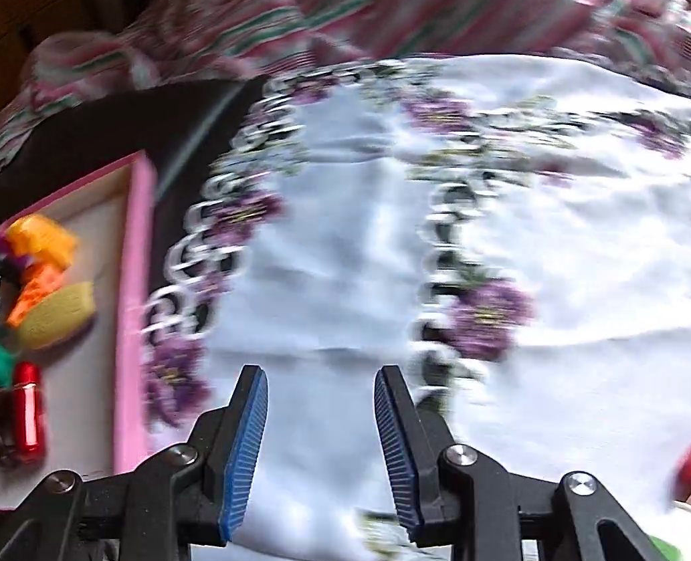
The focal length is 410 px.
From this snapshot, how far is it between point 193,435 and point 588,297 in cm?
24.3

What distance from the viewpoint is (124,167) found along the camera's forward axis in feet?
1.089

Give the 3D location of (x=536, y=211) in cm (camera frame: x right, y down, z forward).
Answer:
(14.1, -4.9, 27.7)

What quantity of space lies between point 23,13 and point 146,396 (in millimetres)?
1427

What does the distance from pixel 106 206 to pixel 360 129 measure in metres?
0.249

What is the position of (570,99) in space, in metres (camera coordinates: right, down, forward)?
(0.235, -0.183, 0.348)

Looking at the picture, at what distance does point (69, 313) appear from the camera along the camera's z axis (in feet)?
0.782

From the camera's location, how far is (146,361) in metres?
0.236

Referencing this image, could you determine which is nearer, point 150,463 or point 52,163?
point 150,463

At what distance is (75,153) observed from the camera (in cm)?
44.1

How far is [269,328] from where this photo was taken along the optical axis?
245 mm

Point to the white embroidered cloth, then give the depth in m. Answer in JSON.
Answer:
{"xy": [563, 281], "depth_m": 0.242}

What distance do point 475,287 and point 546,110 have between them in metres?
0.224

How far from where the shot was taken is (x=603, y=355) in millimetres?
208

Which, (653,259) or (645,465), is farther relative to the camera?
(653,259)

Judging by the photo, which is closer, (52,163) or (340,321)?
(340,321)

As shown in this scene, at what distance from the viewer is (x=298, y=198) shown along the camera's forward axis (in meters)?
0.308

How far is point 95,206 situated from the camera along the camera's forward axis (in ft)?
1.130
